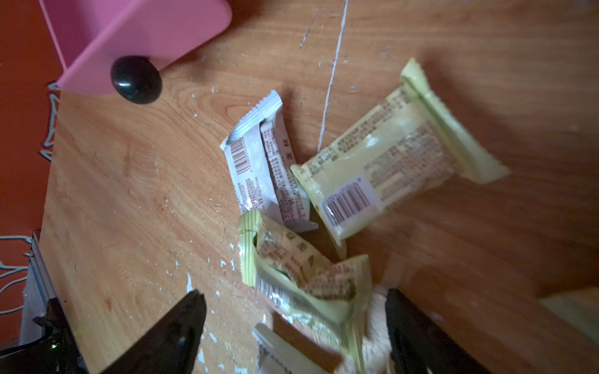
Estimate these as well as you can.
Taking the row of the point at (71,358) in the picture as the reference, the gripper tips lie above it.
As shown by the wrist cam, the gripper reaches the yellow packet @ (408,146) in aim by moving up.
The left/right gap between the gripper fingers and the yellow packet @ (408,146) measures 2.0 inches right.
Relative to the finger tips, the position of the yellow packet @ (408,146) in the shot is higher.
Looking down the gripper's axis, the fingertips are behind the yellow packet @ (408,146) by 1.1 inches.
